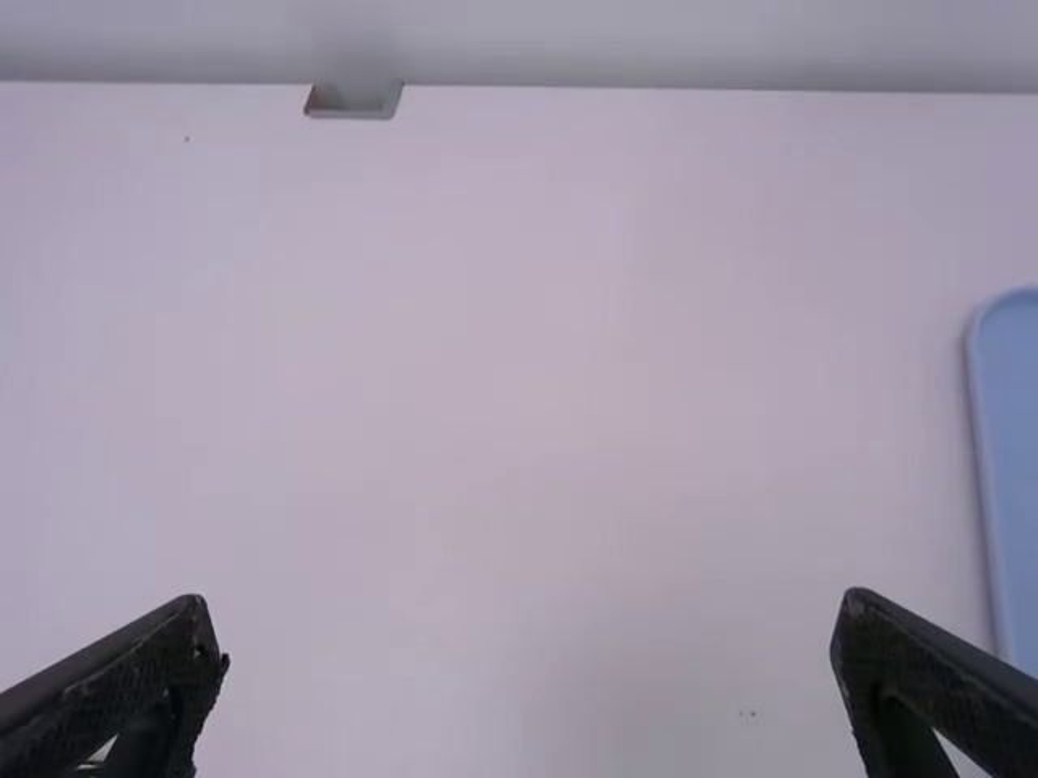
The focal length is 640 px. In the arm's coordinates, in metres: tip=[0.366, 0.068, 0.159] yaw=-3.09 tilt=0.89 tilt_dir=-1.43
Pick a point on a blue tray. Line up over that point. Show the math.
Blue tray: at (1011, 472)
Spot straight below the gripper: (581, 667)
Offset right in the picture: about 0.193 m
Offset up in the picture: about 0.076 m
Picture right, in the arm's axes = (cos(yaw), sin(yaw)) = (cos(-3.09), sin(-3.09)) = (-0.999, -0.052)
Picture up, in the arm's axes = (-sin(yaw), cos(yaw)) = (0.052, -0.999)
Move = offset right * picture right + offset up * picture up = 0.193 * (-0.999, -0.052) + 0.076 * (0.052, -0.999) = (-0.189, -0.086) m
Target = tip + move = (0.366, 0.068) + (-0.189, -0.086) = (0.177, -0.018) m
Length of the move = sqrt((-0.189)^2 + (-0.086)^2) = 0.208 m
Lined up before moving (within 0.02 m)? 0.208 >= 0.02, so no
